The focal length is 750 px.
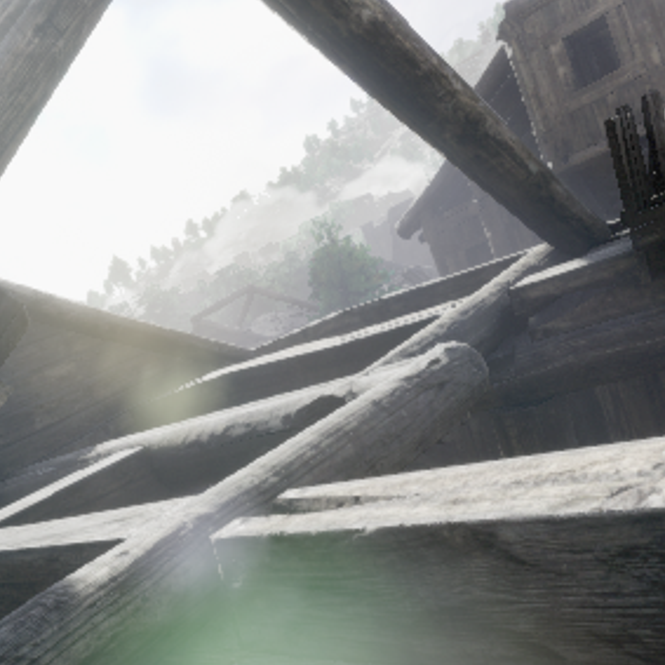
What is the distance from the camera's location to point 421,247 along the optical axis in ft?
197

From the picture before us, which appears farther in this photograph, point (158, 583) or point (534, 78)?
point (534, 78)

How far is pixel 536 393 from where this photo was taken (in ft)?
19.5

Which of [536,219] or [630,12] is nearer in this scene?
[536,219]

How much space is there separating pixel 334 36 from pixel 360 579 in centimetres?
378

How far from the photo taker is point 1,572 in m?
3.14

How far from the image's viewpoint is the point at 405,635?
6.62 ft

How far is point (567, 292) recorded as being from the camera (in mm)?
5724

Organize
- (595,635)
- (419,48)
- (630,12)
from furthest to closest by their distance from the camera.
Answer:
(630,12)
(419,48)
(595,635)

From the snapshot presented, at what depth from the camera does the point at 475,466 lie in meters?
2.23

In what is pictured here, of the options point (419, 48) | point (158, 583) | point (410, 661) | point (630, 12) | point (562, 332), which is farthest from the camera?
point (630, 12)

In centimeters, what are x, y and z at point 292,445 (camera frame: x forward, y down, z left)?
(317, 49, 18)

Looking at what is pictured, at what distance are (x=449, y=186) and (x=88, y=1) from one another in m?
20.7

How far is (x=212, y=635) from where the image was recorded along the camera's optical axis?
2448mm

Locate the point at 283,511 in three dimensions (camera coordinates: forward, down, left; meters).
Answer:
(2.50, 0.61, 0.17)

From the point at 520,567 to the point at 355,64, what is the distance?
4.03 meters

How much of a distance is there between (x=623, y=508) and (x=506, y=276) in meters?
5.08

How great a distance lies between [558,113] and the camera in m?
15.7

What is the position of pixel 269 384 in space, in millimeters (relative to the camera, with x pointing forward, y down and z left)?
(7215, 518, 631)

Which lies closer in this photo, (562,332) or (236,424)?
(236,424)

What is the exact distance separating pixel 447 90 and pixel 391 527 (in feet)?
13.9

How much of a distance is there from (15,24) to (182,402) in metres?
5.56

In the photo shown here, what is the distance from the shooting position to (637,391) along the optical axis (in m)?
8.28
